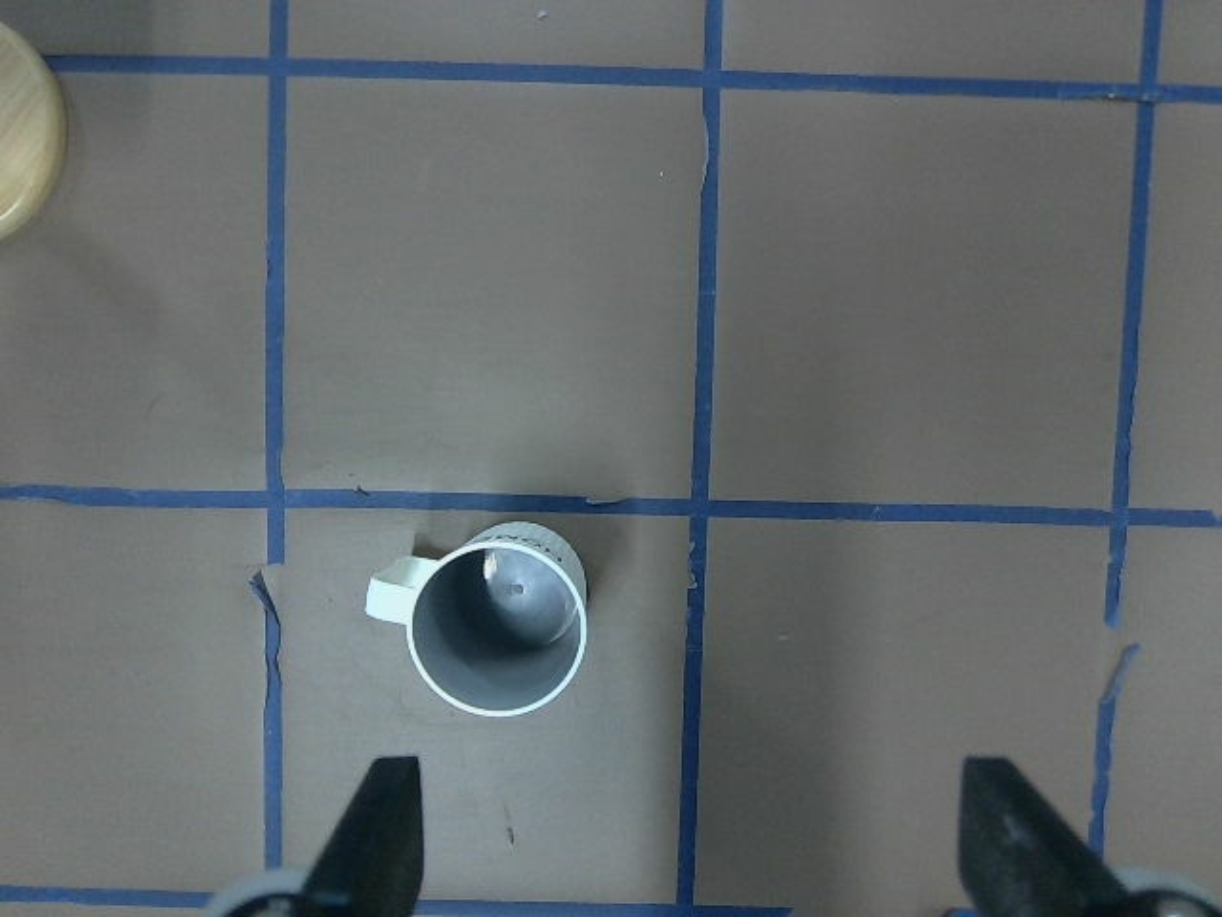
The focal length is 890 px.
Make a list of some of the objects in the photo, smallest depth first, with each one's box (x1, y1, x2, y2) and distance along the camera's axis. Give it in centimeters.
- round wooden object: [0, 23, 65, 239]; 46.3 cm
- white mug: [365, 522, 586, 716]; 50.1 cm

